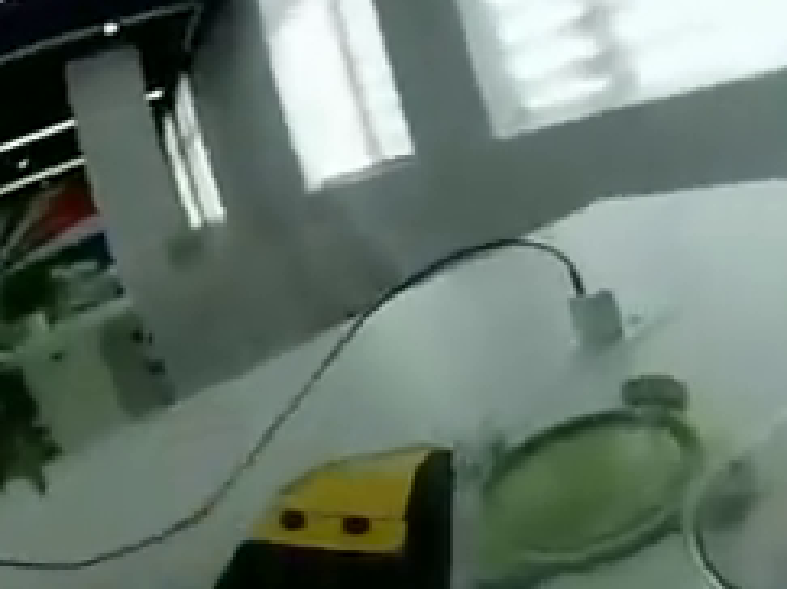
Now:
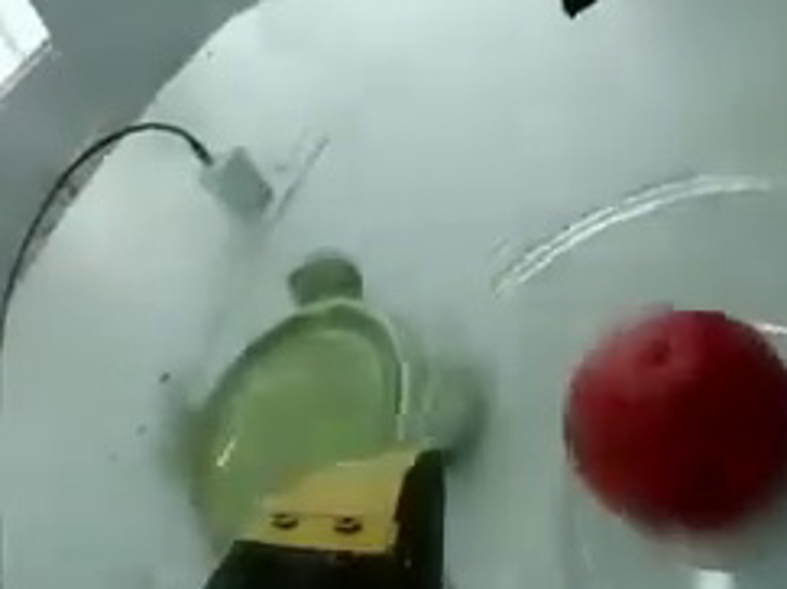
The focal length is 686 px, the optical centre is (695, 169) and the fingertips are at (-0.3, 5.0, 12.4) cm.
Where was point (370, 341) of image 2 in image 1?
[679, 437]
